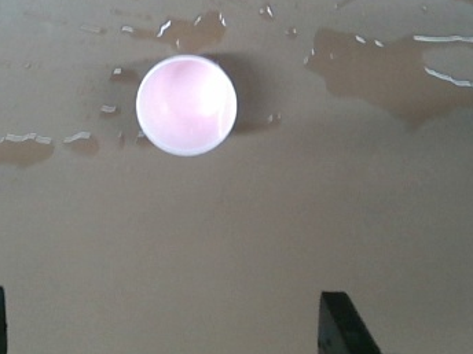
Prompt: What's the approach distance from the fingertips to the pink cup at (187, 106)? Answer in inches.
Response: I'd say 10.8 in.

